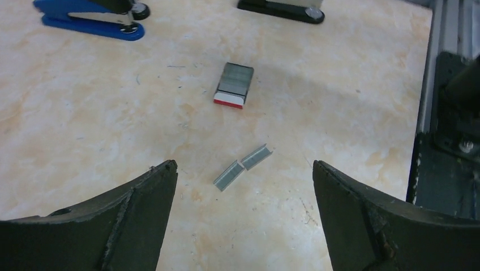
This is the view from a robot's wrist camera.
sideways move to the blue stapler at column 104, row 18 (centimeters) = 20 left
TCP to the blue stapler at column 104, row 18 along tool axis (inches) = 11
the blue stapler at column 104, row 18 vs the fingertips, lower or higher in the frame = higher
